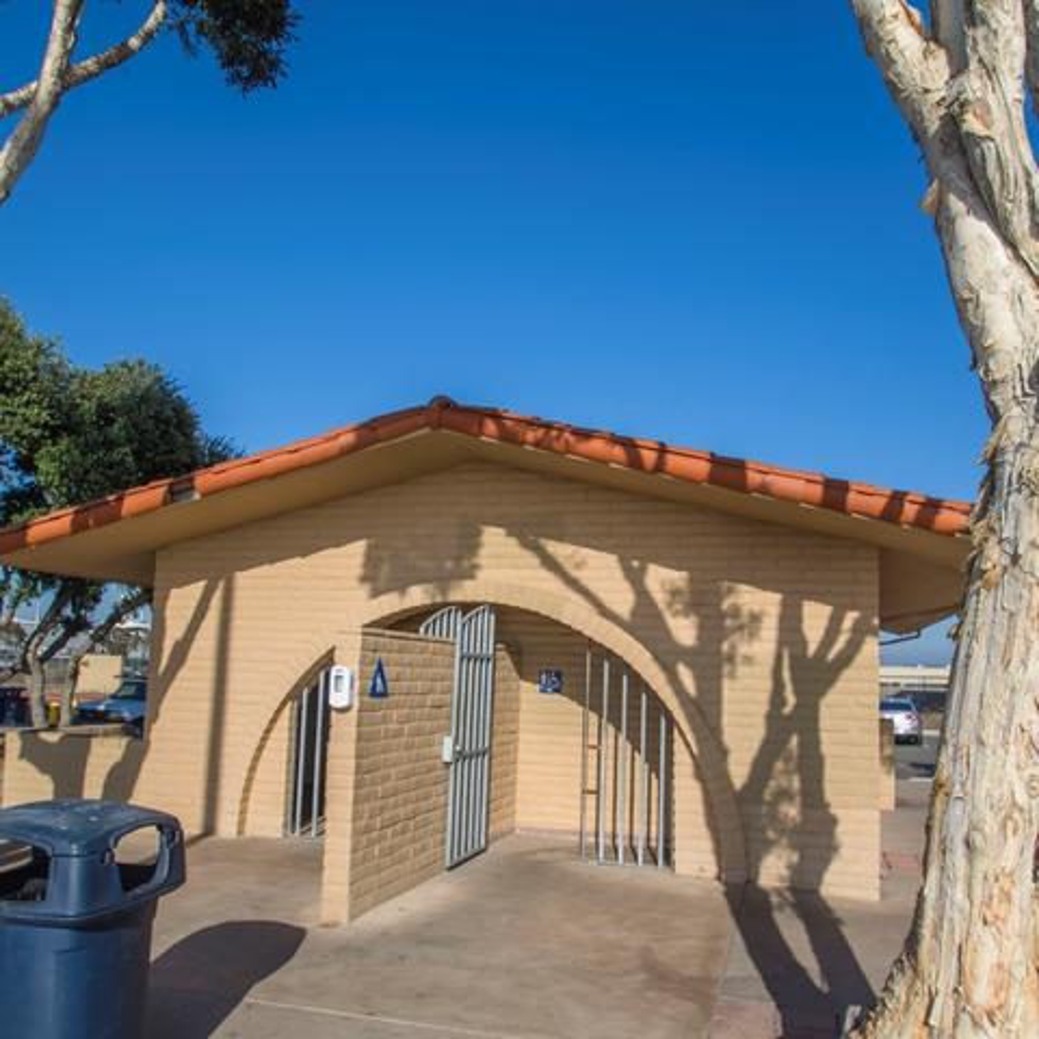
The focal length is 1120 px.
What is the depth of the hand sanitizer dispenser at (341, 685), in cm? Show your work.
Edge pixels: (342, 664), (341, 711)
Real size ≈ 32.4 cm
Apparent size = √((342 − 341)² + (711 − 664)²) = 47 px
Distance from the camera = focal length × real size / apparent size = 1120 × 32.4 / 47 = 772.1 cm
